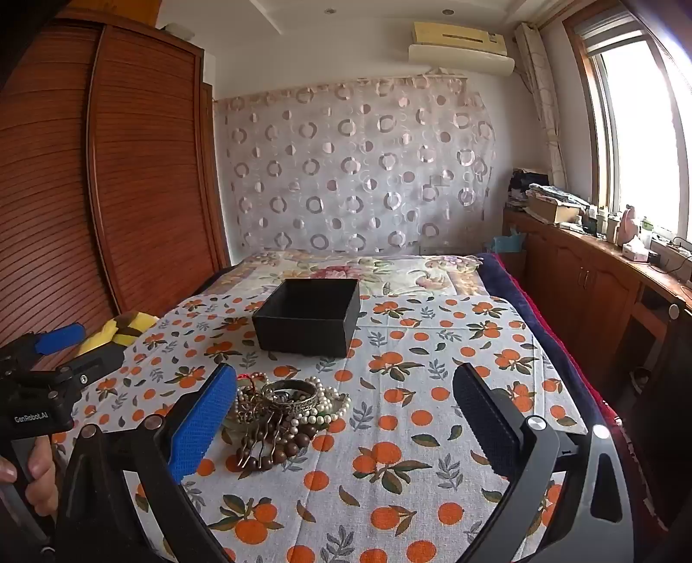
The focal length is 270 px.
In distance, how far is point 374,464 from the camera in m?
0.20

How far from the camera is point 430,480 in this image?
0.17 metres

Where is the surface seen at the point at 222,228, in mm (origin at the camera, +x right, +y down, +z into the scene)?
(-1143, -600, 2262)

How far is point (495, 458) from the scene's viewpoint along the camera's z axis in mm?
62

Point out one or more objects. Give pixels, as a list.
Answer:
- wooden cabinet (606,276)

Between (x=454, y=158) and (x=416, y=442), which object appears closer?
(x=416, y=442)

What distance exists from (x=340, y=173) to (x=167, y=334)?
1914mm

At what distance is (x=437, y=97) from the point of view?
1.60m

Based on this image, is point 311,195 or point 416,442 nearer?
point 416,442

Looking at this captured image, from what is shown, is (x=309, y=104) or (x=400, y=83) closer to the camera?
(x=400, y=83)

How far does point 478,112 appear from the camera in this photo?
1588mm

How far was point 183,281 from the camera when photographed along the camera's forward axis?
1.12 meters

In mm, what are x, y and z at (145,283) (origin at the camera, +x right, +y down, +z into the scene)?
(-813, -34, 863)

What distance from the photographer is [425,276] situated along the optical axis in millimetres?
1220

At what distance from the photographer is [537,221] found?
1.40 meters

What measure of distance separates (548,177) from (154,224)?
254.5cm

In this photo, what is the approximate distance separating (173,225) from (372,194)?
1.51 meters

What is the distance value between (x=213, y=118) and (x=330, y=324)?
253.5 centimetres
